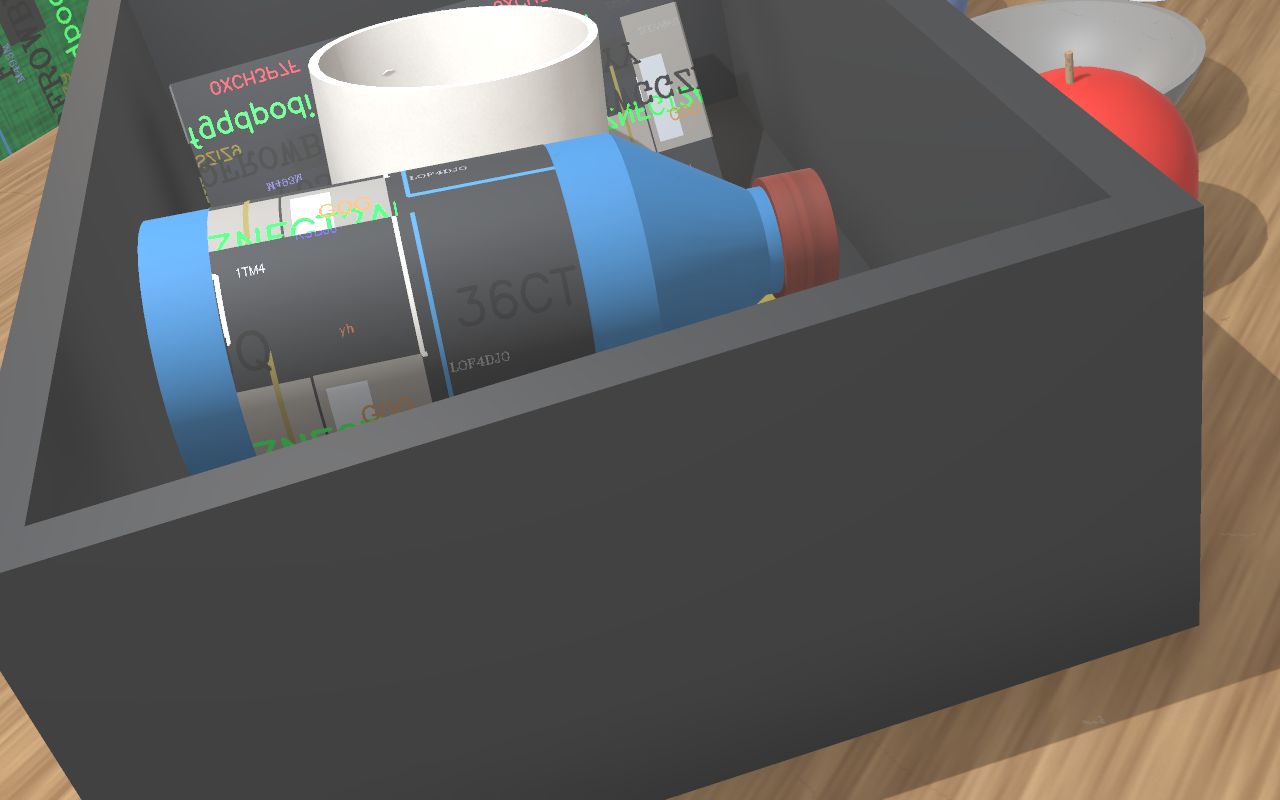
Please report the distance between the lens and the bottle at pixel (451, 283). -> About 0.326 meters.
What's the distance to point (330, 148) from the camera position? -> Depth: 0.466 meters.
Let me know the depth of point (467, 716). -> 0.339 meters from the camera.
What's the range from the camera to point (954, 392)? -> It's roughly 0.321 meters from the lens.
Give me the depth of point (408, 211). -> Point (408, 211) sits about 0.331 meters away.
Give the depth of point (683, 329) relative to the camera. -> Its depth is about 0.312 meters.
